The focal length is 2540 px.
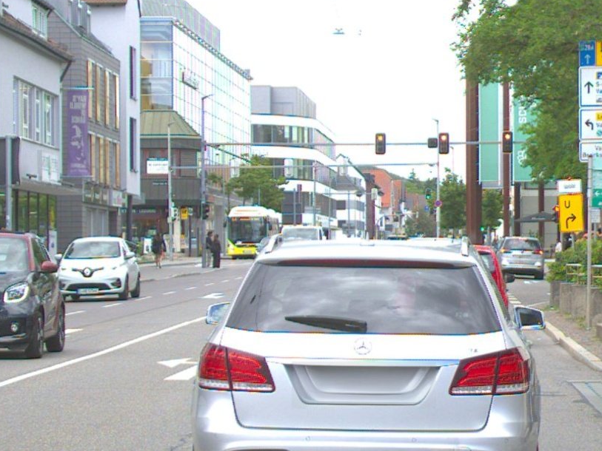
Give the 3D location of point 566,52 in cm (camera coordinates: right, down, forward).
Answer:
(717, -464, 6831)

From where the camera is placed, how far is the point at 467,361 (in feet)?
40.1

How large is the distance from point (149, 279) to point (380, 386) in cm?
4959

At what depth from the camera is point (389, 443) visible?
40.0 ft

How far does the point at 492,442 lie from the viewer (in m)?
12.2

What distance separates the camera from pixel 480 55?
213 feet

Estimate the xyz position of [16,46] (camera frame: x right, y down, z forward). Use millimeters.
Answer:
(-8661, -5441, 78246)

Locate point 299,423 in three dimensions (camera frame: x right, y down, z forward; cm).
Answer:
(-1, 95, 1228)

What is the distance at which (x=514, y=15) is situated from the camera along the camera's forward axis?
64.4 meters

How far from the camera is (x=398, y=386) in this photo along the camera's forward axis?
1229 centimetres

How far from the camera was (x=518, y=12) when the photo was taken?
68299 millimetres

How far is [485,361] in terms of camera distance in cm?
1225

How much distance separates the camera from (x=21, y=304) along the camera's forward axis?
3106 cm
